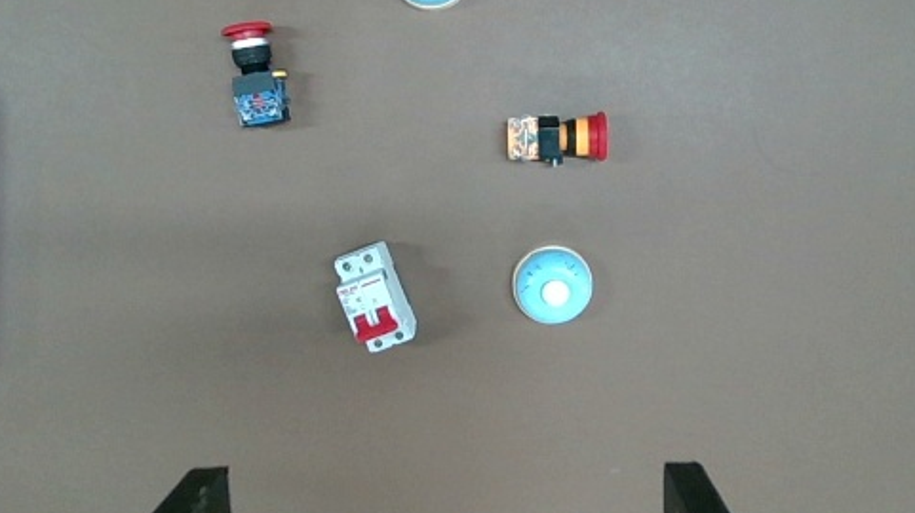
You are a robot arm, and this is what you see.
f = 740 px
the white circuit breaker offset left or right of the jaws	0.08 meters left
end effector advance needed to reach the white circuit breaker	0.37 meters
